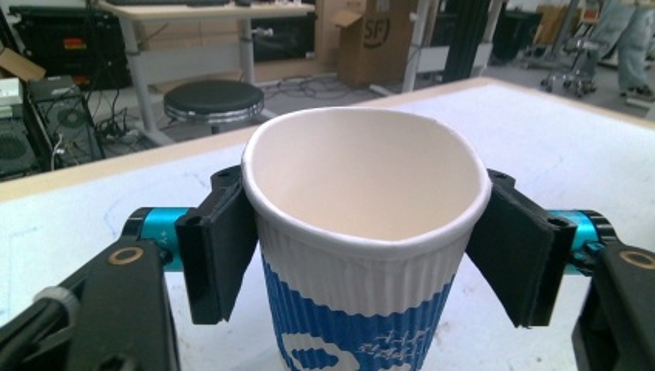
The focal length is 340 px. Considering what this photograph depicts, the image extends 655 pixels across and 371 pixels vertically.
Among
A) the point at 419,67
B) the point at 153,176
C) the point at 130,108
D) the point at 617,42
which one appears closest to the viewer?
the point at 153,176

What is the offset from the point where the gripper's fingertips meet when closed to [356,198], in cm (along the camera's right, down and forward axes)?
(0.3, -0.1, 3.9)

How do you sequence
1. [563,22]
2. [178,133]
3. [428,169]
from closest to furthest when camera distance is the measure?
[428,169] → [178,133] → [563,22]

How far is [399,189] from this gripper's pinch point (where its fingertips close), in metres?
0.037

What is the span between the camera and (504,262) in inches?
3.36

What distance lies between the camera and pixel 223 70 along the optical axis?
1812 mm

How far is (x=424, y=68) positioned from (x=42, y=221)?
2270 millimetres

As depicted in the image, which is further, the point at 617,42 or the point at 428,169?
the point at 617,42

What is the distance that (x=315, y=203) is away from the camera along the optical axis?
0.144 meters

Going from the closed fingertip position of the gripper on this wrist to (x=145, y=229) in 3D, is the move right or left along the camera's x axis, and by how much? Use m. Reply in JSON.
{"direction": "left", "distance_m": 0.053}

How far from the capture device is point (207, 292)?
0.076 metres

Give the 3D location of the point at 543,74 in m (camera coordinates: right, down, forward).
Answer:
(2.057, -1.054, 3.182)

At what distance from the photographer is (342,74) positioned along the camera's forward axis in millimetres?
2650

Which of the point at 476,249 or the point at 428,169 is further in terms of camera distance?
the point at 428,169

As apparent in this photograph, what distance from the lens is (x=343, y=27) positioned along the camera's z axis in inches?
98.49

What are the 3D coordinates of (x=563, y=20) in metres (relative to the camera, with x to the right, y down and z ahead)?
(2.386, -1.668, 3.374)

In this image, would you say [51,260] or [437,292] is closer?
[437,292]

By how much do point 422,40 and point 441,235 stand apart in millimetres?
2312

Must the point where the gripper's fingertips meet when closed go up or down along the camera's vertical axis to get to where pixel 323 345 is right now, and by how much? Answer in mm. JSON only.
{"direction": "down", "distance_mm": 34}

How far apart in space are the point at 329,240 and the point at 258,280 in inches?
5.54

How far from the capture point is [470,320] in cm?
18.1

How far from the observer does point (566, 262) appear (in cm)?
7.4

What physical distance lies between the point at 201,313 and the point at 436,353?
130mm

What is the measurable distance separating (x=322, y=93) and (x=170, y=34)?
1002 mm

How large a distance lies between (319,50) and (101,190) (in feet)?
8.686

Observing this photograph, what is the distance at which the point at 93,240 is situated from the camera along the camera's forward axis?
0.216 metres

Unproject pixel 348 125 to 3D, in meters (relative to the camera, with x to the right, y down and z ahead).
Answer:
(0.008, -0.024, 0.134)
